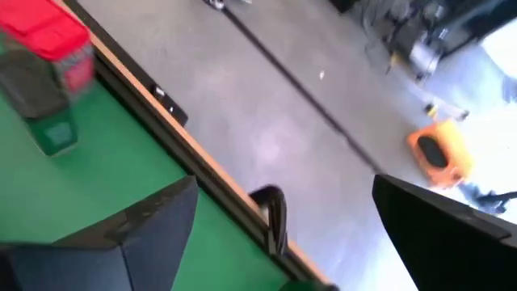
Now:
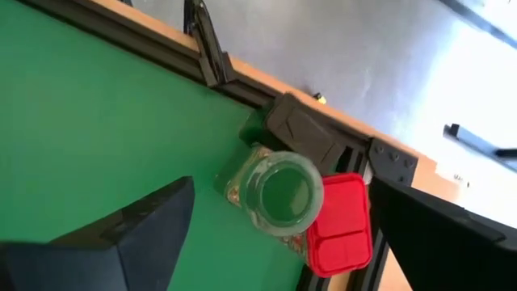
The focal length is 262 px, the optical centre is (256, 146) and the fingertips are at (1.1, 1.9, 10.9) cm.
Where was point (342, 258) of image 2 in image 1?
out of view
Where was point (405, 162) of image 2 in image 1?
out of view
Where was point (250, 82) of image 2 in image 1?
[296, 259]
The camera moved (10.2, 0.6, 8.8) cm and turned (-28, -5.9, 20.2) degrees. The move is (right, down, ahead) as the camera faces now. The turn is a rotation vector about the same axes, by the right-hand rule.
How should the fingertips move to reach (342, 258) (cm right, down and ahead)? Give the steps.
Same point in image 1: out of view, so can't triangulate
Depth by eye ≈ 19.3 cm
Right of the camera = (x - centre x) · depth / focal length = (342 - 256) · 19.3 / 262 = 6.3 cm
Down from the camera = (y - centre y) · depth / focal length = (258 - 146) · 19.3 / 262 = 8.3 cm
Offset = (right, down, depth) - fingertips = (6.3, 8.3, 19.3) - (1.1, 1.9, 10.9) = (5.2, 6.4, 8.4) cm
Would closing now pinch that exact spot? no
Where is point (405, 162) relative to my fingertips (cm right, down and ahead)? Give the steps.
Same point in image 1: out of view, so can't triangulate
Depth by eye ≈ 26.4 cm
Right of the camera ≈ 15.2 cm
Down from the camera ≈ 1.7 cm
Offset = (right, down, depth) - fingertips = (15.2, 1.7, 26.4) - (1.1, 1.9, 10.9) = (14.1, -0.2, 15.5) cm
Would closing now pinch that exact spot? no
